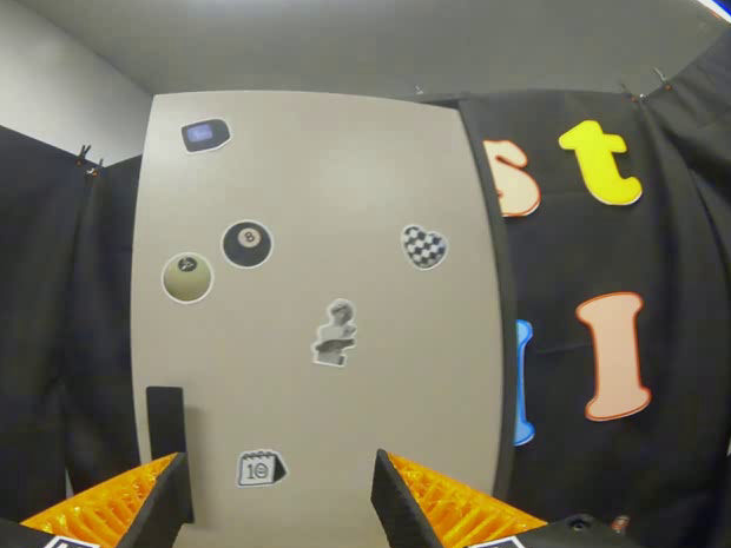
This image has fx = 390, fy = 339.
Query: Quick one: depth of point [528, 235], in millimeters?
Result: Estimated at 817 millimeters.
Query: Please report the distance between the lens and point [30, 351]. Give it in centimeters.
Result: Estimated at 70 centimeters.
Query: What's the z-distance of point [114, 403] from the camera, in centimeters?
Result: Close to 77 centimeters.
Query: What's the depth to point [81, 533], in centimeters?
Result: Close to 6 centimeters.
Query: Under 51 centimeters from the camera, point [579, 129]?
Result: Nope
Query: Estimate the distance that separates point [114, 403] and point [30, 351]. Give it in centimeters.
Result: Roughly 29 centimeters in a straight line.
